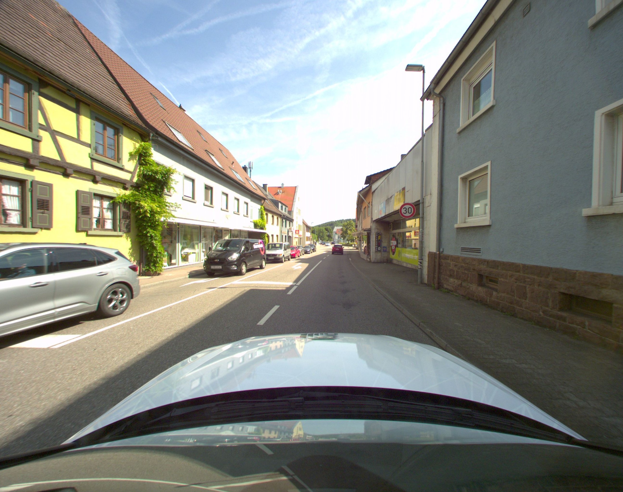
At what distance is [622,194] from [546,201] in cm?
93

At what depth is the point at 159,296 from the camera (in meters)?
7.23

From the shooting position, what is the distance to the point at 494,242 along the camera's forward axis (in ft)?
17.8

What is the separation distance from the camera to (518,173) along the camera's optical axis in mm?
4748

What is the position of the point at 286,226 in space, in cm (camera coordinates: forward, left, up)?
(3905, 488, 304)

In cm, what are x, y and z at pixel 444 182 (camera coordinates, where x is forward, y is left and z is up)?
(771, -426, 202)

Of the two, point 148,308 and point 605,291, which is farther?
point 148,308

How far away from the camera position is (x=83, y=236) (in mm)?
8310

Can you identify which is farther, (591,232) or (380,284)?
(380,284)

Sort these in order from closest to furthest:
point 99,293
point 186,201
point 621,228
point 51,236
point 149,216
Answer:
1. point 621,228
2. point 99,293
3. point 51,236
4. point 149,216
5. point 186,201

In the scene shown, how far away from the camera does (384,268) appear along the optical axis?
14.7m

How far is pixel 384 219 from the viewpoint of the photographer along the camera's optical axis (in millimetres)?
18634

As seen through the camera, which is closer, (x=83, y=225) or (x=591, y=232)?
(x=591, y=232)

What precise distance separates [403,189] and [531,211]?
8292mm

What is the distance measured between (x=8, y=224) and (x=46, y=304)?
203 inches

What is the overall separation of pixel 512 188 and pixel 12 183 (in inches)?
509

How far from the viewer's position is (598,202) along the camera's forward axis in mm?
3498

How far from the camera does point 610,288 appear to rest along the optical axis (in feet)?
10.4

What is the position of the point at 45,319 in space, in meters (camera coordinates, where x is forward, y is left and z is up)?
(3.87, 4.49, -1.23)

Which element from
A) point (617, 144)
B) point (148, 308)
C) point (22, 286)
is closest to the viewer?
point (617, 144)

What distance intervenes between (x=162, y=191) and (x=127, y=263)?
697 centimetres

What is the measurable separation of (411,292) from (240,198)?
60.2 feet

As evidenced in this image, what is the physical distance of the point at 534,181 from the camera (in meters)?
4.39
